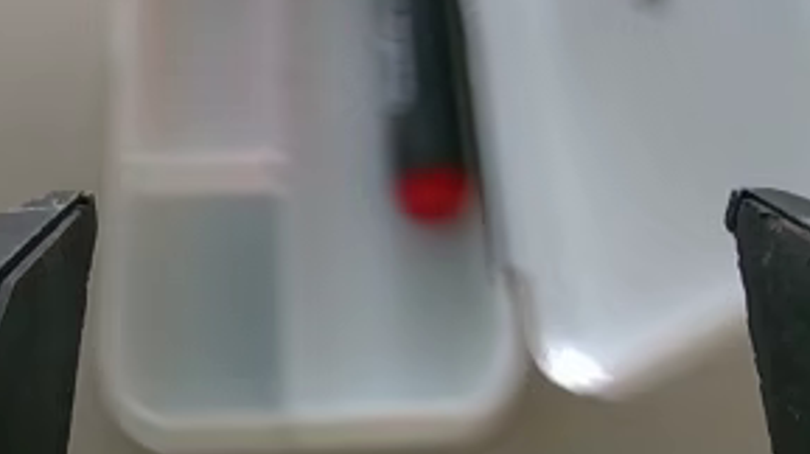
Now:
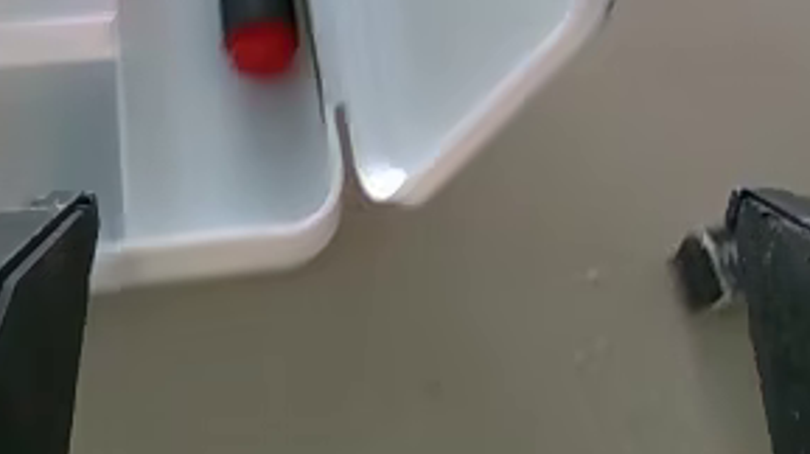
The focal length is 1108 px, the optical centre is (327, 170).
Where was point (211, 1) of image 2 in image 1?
[377, 135]
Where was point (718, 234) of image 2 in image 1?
out of view
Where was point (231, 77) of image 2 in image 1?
[395, 221]
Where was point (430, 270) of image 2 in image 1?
[604, 448]
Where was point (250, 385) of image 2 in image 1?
out of view
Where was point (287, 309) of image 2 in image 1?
out of view
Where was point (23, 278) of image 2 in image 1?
on the gripper
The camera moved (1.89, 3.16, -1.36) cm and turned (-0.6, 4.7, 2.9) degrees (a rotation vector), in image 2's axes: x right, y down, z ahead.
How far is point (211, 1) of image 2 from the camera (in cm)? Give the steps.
Match in image 1: (377, 135)
Lens distortion: small
With the camera's turn undone = (377, 135) rotated by (0.6, -4.7, -2.9) degrees = (284, 123)
Parallax in y = 123 - 1 = 122 px
Pixels from centre = 123 - 170 = -47 px
Depth = (focal length × move down - pixels from centre × move ahead) / parallax = (1108 × 3.16 - (-47) × (-1.36)) / 122 = (3501.28 - 63.92) / 122 = 3437.36 / 122 = 28.2 cm
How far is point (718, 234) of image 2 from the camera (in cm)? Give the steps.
Match in image 1: out of view, so can't triangulate
Estimated depth ≈ 25.1 cm
